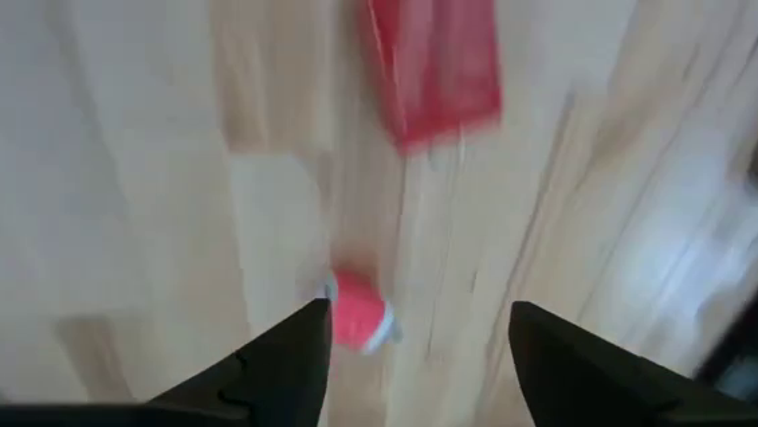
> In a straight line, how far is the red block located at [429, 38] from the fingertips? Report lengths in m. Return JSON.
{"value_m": 0.096}
